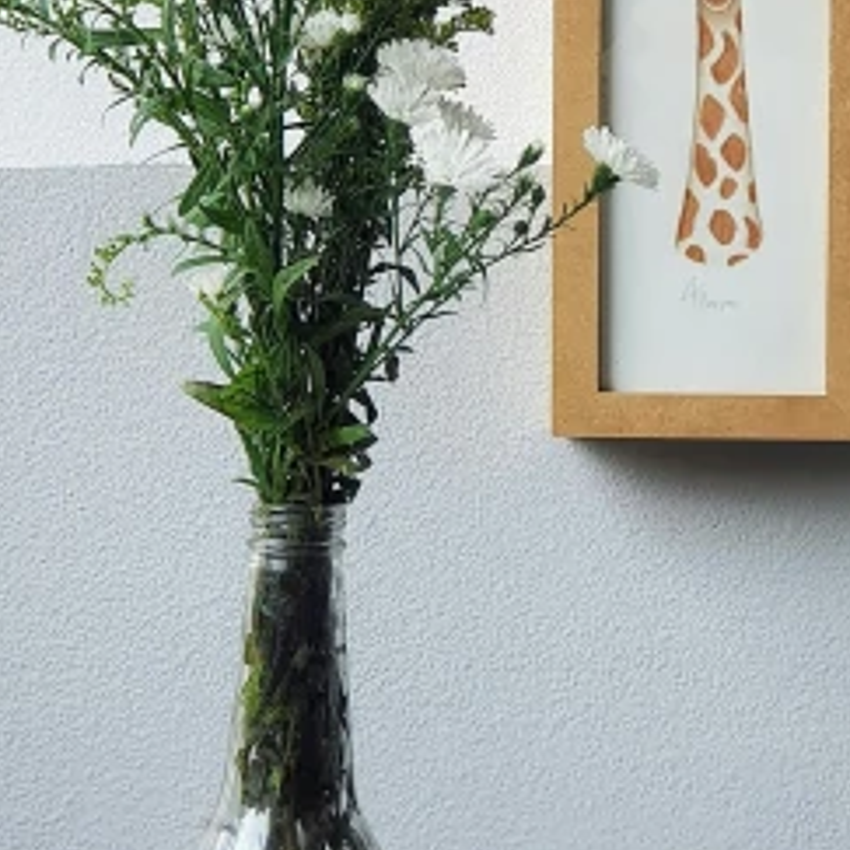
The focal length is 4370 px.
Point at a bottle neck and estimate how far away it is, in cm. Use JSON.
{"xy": [295, 673], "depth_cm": 140.1}
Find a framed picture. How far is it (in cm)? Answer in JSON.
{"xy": [722, 57], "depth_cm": 158.7}
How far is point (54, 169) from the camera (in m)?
1.614
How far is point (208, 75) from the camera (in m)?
1.398
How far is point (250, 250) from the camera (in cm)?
139.6
